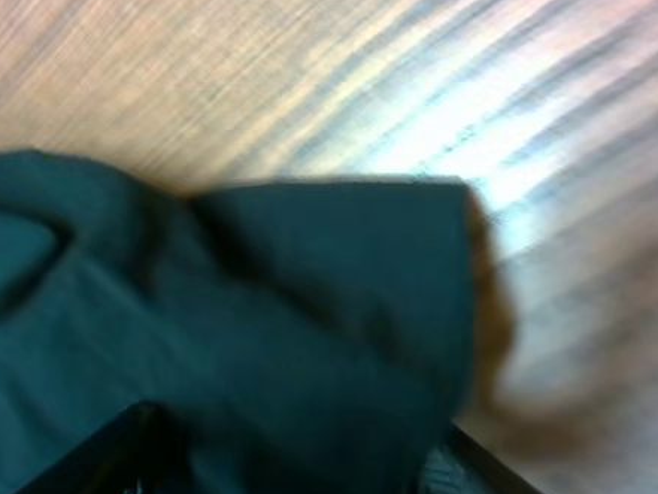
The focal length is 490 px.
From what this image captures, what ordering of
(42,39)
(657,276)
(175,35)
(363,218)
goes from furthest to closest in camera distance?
(42,39)
(175,35)
(363,218)
(657,276)

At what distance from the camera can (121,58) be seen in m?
0.152

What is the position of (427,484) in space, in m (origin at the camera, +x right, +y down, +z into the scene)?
(0.016, 0.039, 0.080)

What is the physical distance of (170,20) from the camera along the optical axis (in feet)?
0.474

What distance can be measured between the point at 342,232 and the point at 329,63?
44 millimetres

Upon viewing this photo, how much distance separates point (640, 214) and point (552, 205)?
0.050ft

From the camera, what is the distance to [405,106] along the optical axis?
11.8 centimetres

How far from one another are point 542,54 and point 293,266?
7.2cm

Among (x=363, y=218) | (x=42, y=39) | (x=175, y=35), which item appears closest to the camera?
(x=363, y=218)

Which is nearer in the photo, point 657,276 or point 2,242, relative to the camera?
point 657,276

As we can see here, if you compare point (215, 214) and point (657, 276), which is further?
point (215, 214)

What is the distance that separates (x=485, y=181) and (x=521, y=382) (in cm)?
4.5

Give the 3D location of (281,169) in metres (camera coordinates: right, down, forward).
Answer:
(-0.013, -0.021, 0.131)

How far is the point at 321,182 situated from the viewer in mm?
125

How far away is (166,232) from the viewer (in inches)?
5.23

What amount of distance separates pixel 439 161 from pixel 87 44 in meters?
0.127

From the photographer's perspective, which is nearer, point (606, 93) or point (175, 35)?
point (606, 93)

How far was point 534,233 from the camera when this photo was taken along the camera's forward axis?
10.8 centimetres

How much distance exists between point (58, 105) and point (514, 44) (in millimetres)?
147

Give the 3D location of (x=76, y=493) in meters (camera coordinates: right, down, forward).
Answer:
(-0.032, 0.031, 0.057)

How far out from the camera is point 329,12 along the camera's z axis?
0.125 meters

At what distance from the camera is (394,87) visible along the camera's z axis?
4.68 inches

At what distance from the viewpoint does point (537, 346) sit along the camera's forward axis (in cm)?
10.8
